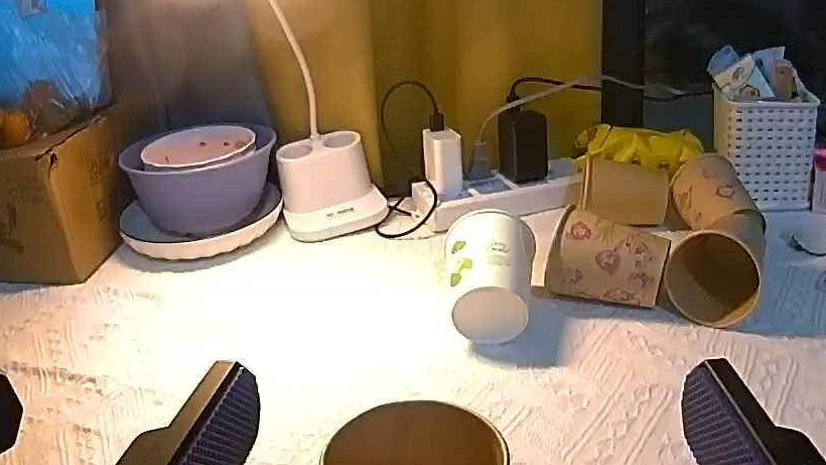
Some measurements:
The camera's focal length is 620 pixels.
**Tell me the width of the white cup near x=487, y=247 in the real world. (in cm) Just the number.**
6.1

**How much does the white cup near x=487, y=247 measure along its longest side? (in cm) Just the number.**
9.8

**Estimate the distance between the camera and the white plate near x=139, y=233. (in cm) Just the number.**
55.3

